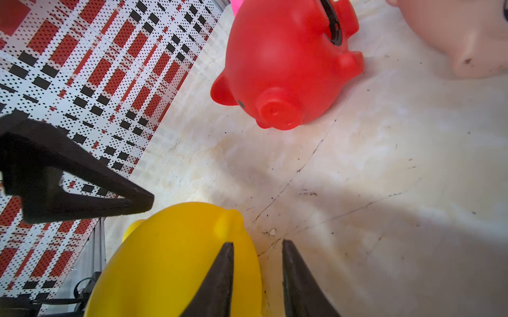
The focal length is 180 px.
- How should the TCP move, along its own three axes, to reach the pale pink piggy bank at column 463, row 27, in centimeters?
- right 10.7 cm, up 10.3 cm, forward 4.9 cm
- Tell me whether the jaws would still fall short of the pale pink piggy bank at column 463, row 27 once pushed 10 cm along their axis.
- no
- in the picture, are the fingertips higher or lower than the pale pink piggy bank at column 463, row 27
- lower
